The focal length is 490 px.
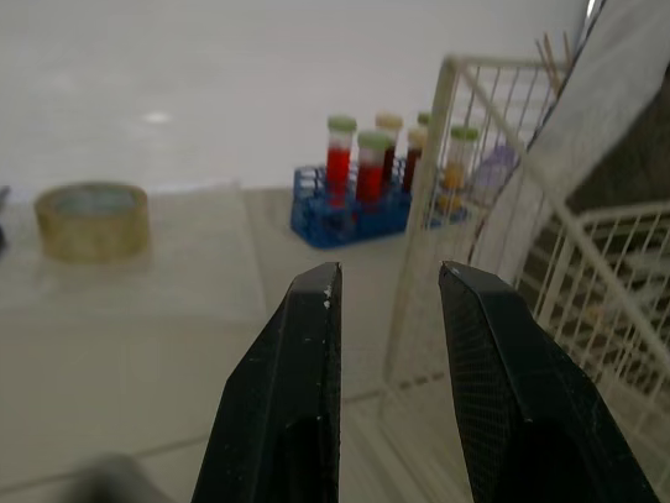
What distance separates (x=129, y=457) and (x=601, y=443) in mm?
278

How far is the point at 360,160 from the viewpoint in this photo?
20.75 inches

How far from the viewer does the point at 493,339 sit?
2.70 inches

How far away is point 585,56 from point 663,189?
0.070 meters

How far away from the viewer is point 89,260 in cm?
44.7

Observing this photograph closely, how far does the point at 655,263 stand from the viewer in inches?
8.97

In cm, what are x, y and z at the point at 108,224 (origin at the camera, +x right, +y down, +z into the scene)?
(-20.9, -2.6, 45.1)

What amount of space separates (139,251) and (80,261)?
0.165ft

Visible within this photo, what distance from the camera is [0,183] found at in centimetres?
55.2

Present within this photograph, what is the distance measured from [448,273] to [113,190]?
0.485m

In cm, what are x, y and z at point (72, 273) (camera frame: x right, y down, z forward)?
(-23.1, 1.9, 43.2)

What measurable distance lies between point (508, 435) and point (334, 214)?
0.476 metres

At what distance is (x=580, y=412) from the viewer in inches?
2.32

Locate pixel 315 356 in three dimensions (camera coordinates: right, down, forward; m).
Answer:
(-0.003, 0.014, 0.067)

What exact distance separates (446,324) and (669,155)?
17.2 cm

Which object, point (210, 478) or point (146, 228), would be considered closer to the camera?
point (210, 478)

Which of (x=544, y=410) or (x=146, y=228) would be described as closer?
(x=544, y=410)

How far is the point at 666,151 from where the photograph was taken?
203 mm

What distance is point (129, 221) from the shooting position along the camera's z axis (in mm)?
462

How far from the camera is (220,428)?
0.203ft

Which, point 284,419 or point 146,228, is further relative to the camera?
point 146,228
